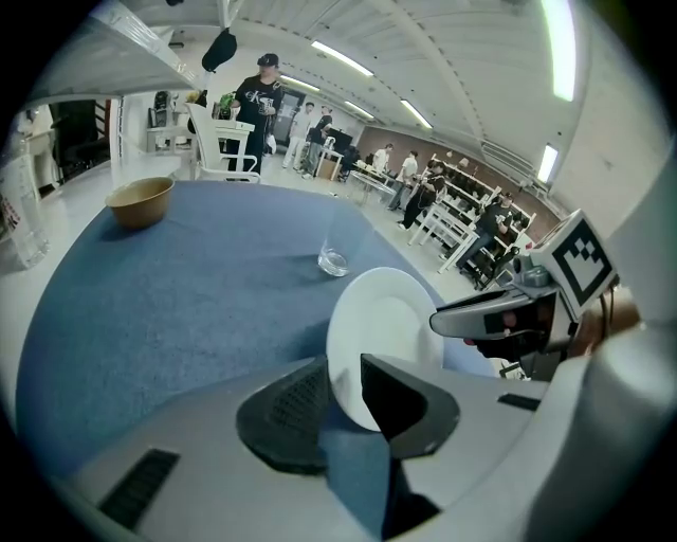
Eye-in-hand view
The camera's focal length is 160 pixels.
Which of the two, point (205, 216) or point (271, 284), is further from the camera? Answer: Probably point (205, 216).
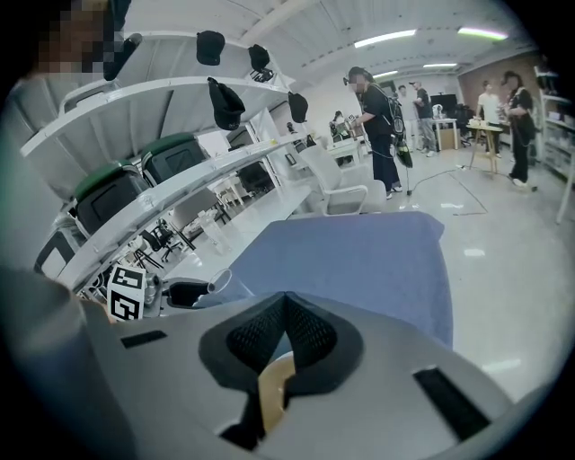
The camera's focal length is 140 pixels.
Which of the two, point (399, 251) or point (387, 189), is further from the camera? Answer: Probably point (387, 189).
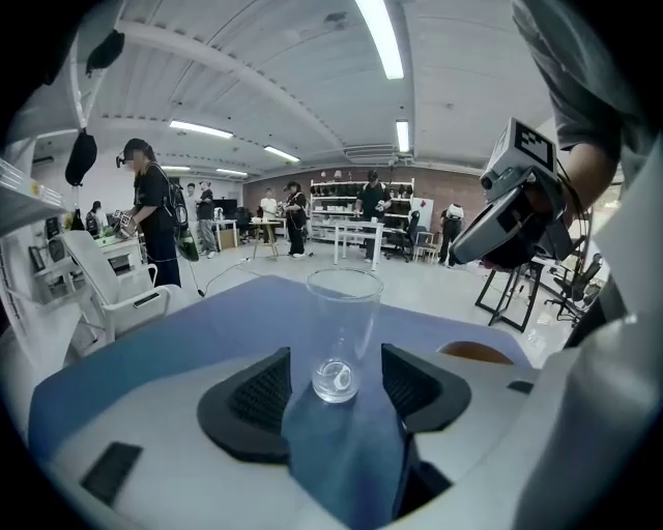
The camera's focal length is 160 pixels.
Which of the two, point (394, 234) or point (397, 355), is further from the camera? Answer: Probably point (394, 234).
